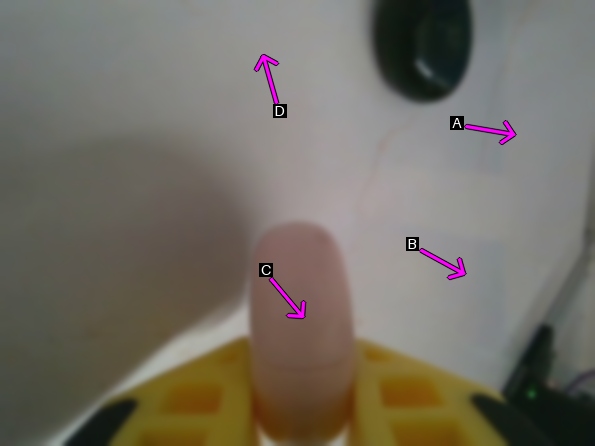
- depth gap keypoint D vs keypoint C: 4 centimetres.
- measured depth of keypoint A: 25 centimetres.
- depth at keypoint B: 23 centimetres.
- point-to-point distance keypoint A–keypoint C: 25 centimetres.
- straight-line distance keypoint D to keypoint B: 19 centimetres.
